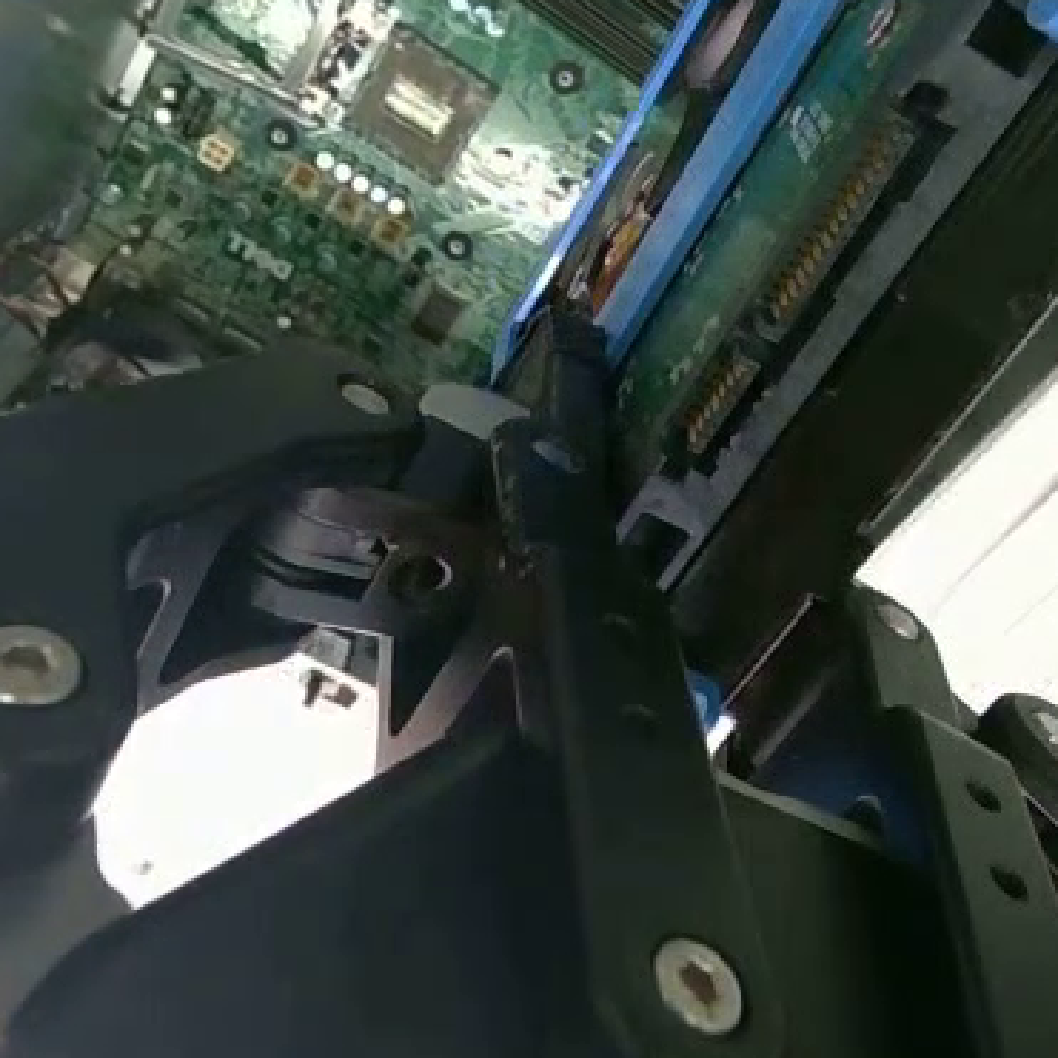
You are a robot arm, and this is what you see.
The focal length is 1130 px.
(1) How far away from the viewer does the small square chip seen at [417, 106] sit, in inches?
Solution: 15.8 inches
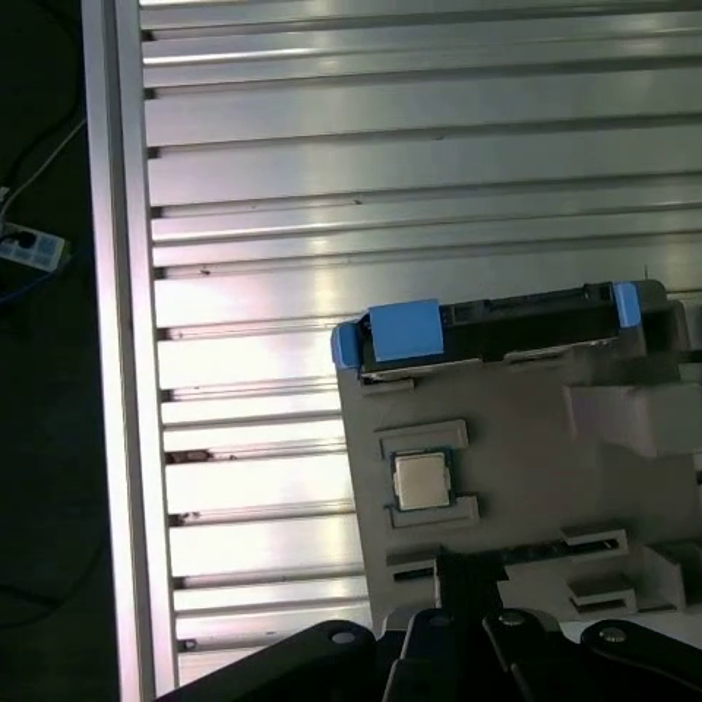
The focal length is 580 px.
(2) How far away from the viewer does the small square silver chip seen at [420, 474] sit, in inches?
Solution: 13.9 inches
